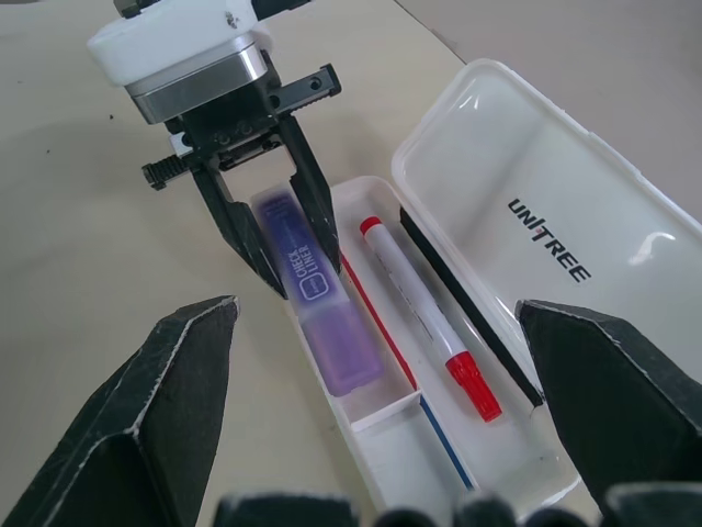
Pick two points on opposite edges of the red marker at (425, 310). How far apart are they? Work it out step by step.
Actual size ≈ 12.6 cm
Endpoints: (367, 218), (494, 417)
Size in the image = sqrt((494 - 367)^2 + (417 - 218)^2) = 236 px
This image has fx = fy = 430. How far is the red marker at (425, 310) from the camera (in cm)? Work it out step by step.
Distance = focal length * actual size / size in the image = 430 * 12.6 / 236 = 23.0 cm
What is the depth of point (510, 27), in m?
0.391
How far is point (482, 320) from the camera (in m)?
0.220
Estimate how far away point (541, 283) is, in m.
0.206
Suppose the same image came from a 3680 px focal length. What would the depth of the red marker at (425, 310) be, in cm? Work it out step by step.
Distance = focal length * actual size / size in the image = 3680 * 12.6 / 236 = 196.5 cm
